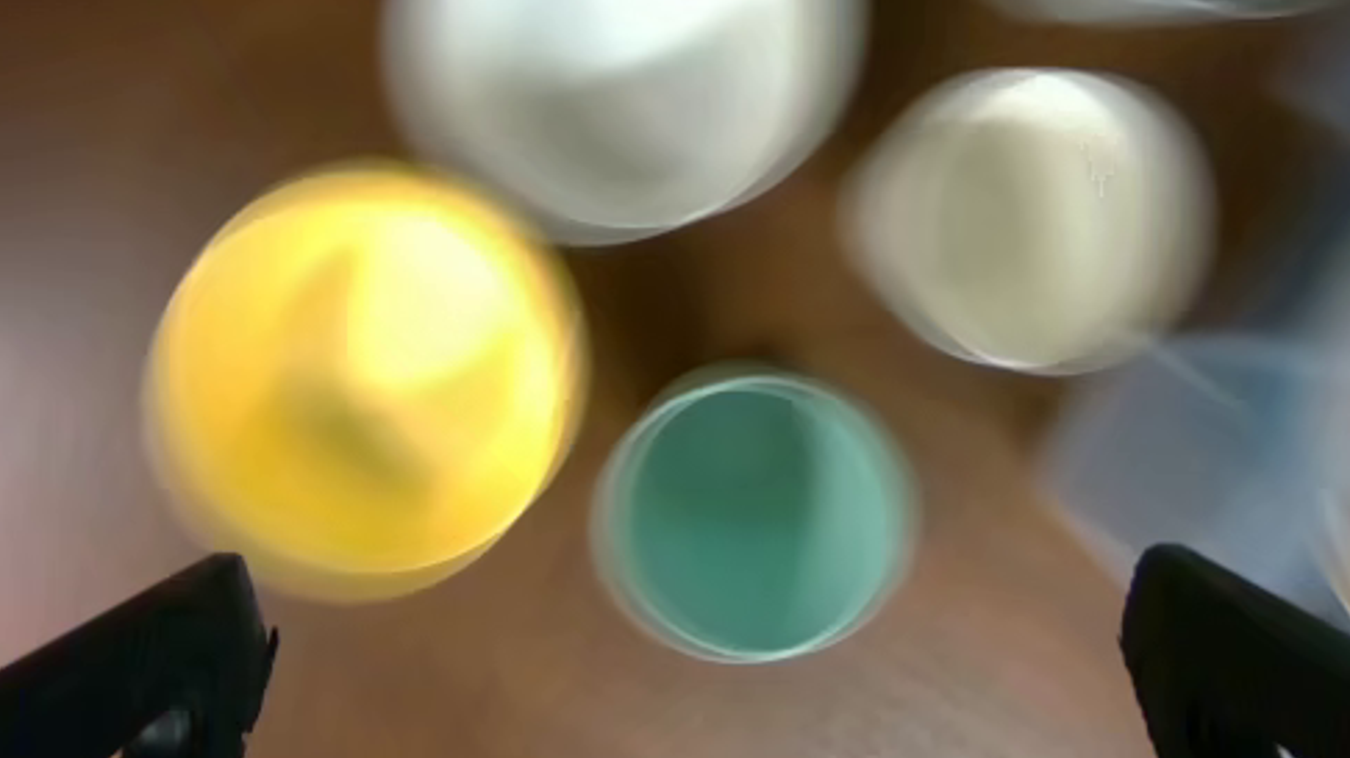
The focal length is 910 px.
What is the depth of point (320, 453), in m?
0.304
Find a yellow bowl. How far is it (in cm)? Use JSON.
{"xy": [365, 365], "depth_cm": 30.7}
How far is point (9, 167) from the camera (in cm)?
29.7
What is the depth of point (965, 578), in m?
0.328
